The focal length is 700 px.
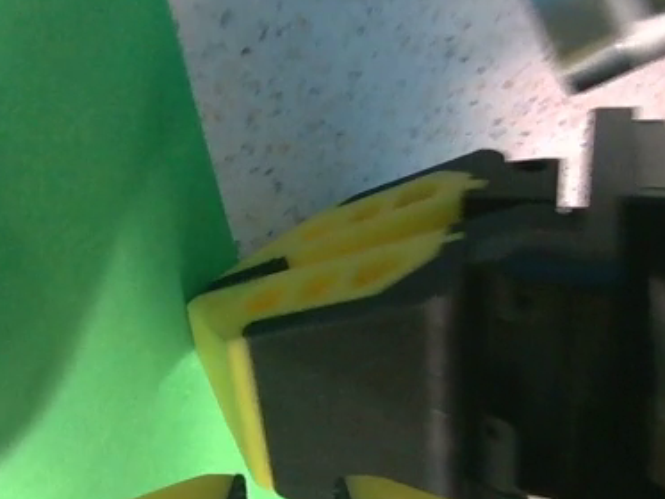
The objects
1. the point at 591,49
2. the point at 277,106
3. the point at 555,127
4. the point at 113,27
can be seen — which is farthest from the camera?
the point at 555,127

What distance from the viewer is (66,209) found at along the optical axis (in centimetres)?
13.0

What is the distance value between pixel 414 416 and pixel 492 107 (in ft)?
0.405

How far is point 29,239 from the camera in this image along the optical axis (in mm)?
127

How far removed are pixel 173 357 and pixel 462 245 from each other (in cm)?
7.4

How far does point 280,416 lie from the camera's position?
12.0 centimetres

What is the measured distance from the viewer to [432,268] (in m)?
0.107

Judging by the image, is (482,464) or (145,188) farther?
(145,188)

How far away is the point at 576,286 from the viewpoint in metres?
0.095

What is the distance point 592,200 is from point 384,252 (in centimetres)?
3.4

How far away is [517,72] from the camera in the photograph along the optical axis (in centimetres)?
21.0

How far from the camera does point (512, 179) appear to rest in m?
0.133

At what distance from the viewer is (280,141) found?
0.524 feet

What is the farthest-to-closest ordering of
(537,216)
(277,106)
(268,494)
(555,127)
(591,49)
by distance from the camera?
(555,127), (268,494), (277,106), (537,216), (591,49)

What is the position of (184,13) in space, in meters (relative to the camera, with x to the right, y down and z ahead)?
(-0.030, -0.048, 0.139)

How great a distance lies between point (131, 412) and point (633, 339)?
10.1 centimetres

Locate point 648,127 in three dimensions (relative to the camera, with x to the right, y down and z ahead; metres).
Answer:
(0.061, -0.024, 0.138)

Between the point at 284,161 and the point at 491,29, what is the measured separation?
79mm

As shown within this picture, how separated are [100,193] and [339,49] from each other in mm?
68

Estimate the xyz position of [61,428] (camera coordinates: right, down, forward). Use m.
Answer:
(-0.056, 0.037, 0.138)

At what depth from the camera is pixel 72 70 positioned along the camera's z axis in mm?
126

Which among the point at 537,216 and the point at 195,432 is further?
the point at 195,432

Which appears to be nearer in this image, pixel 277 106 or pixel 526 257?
pixel 526 257
